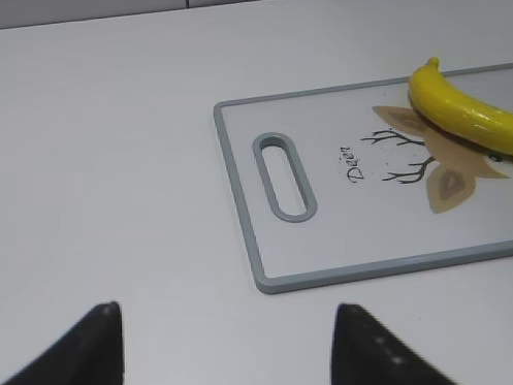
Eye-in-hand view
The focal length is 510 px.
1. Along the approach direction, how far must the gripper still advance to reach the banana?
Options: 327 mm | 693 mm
327 mm
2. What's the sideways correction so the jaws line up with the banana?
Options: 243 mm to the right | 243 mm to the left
243 mm to the right
